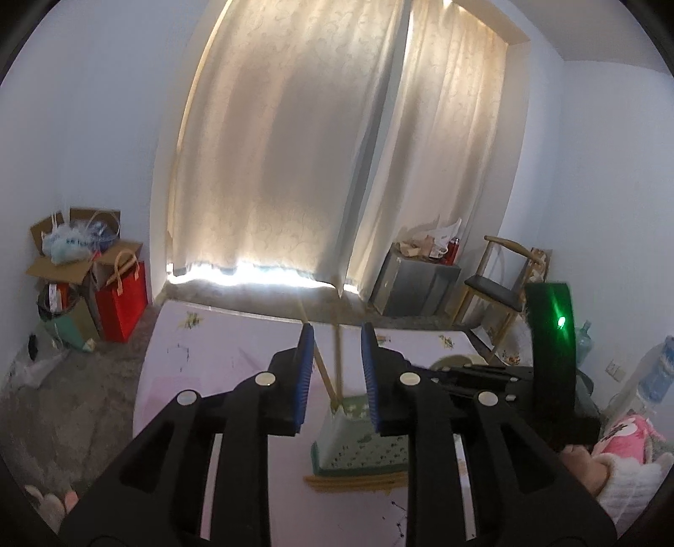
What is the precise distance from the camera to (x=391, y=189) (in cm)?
157.3

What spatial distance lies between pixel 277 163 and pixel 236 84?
1.812ft

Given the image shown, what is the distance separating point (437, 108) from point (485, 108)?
49.2 centimetres

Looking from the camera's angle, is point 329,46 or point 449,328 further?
point 449,328

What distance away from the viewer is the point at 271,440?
0.909ft

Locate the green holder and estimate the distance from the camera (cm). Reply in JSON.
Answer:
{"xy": [358, 446], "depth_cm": 22.5}

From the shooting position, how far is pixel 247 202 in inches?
57.48

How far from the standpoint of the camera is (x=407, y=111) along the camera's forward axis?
1377mm

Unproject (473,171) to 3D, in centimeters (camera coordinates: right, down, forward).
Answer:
(103.2, -73.9, 169.5)

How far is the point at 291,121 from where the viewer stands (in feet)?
4.278

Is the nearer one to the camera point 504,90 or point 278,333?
point 278,333

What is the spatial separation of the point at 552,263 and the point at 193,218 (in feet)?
8.652

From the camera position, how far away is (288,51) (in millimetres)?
1089

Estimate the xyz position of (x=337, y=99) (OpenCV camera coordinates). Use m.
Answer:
(-0.007, -0.993, 1.297)

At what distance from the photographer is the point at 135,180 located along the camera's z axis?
868 millimetres

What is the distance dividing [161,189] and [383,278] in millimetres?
1425

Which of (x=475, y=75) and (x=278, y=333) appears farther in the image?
(x=475, y=75)

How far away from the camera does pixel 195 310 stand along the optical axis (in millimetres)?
488
